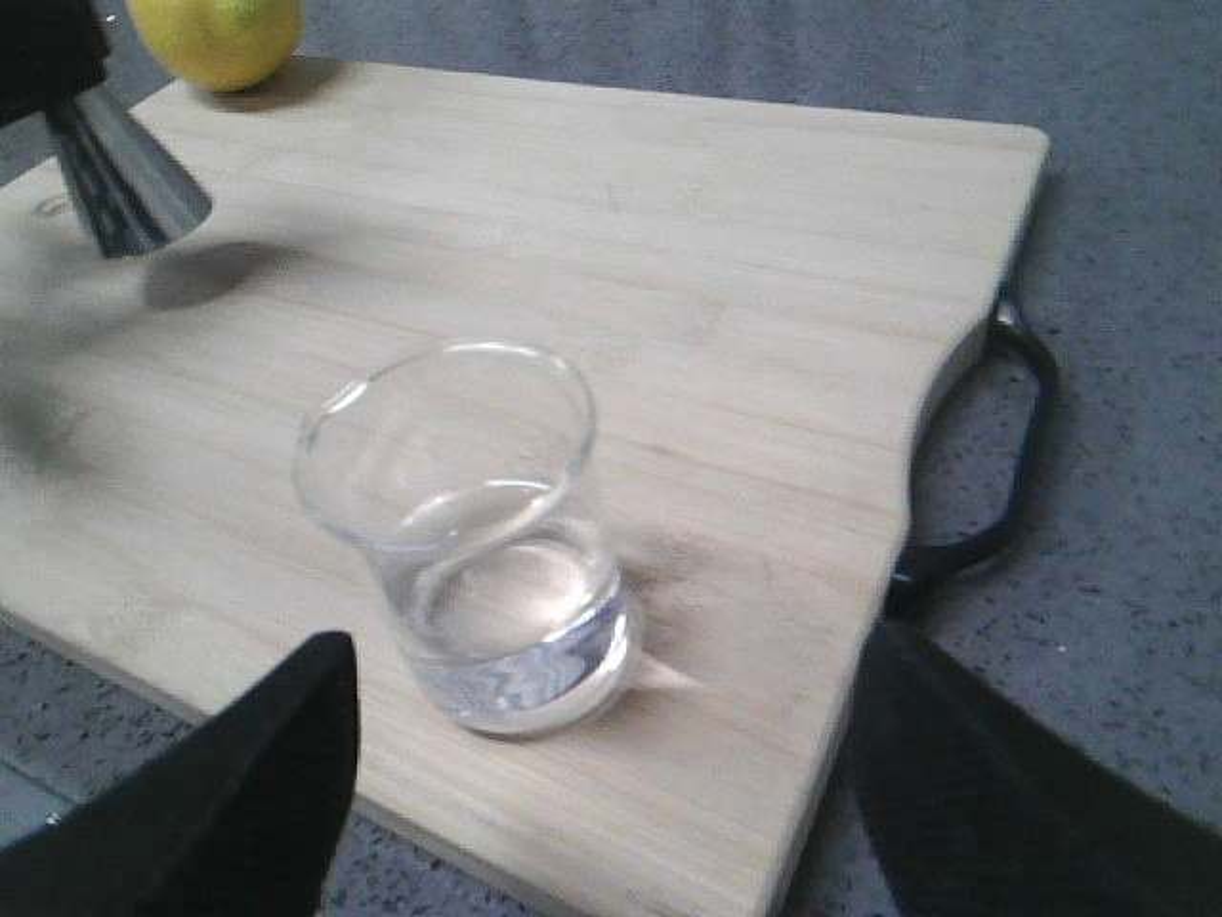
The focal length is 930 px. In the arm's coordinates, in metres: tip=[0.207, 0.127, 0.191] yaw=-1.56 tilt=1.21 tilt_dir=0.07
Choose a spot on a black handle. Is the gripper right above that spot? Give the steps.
Black handle: at (927, 564)
Spot straight below the gripper: (678, 884)
Gap right in the picture ≈ 0.058 m
Gap up in the picture ≈ 0.062 m
Picture right, in the arm's axes = (cos(yaw), sin(yaw)) = (cos(-1.56), sin(-1.56)) = (0.011, -1.000)
Picture up, in the arm's axes = (-sin(yaw), cos(yaw)) = (1.000, 0.011)
Move = gap right * picture right + gap up * picture up = 0.058 * (0.011, -1.000) + 0.062 * (1.000, 0.011) = (0.063, -0.057) m
Goal = tip + move = (0.207, 0.127) + (0.063, -0.057) = (0.270, 0.070) m
Length of the move = sqrt(0.063^2 + (-0.057)^2) = 0.085 m
Lined up (within 0.02 m)? 0.085 >= 0.02, so no
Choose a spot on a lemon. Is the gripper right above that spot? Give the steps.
Lemon: at (222, 46)
Spot straight below the gripper: (678, 884)
Gap right in the picture ≈ -0.152 m
Gap up in the picture ≈ 0.318 m
Picture right, in the arm's axes = (cos(yaw), sin(yaw)) = (cos(-1.56), sin(-1.56)) = (0.011, -1.000)
Picture up, in the arm's axes = (-sin(yaw), cos(yaw)) = (1.000, 0.011)
Move = gap right * picture right + gap up * picture up = -0.152 * (0.011, -1.000) + 0.318 * (1.000, 0.011) = (0.316, 0.155) m
Goal = tip + move = (0.207, 0.127) + (0.316, 0.155) = (0.523, 0.282) m
Length of the move = sqrt(0.316^2 + 0.155^2) = 0.352 m
Lined up (within 0.02 m)? 0.352 >= 0.02, so no
